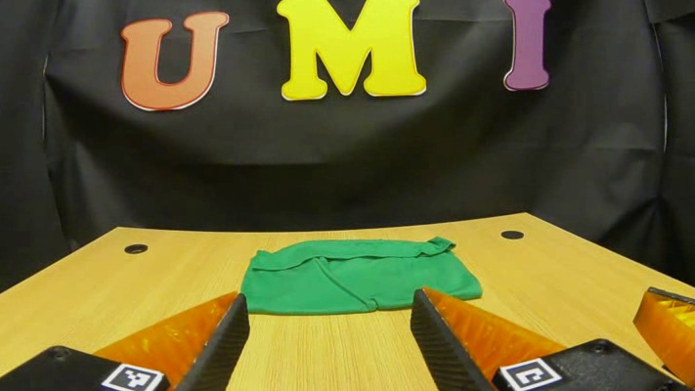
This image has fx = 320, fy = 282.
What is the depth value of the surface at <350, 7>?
58.4 centimeters
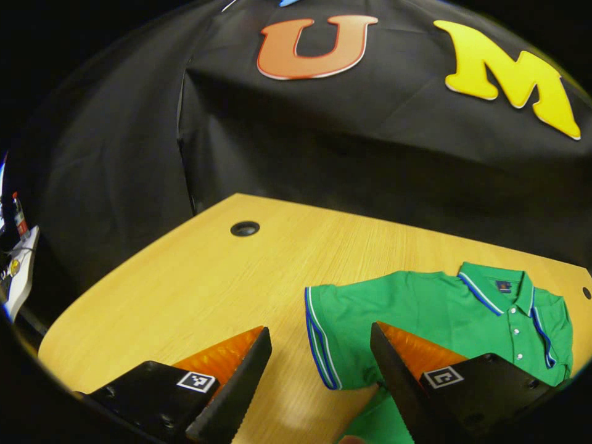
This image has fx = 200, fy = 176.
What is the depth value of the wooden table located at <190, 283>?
24.2 centimeters
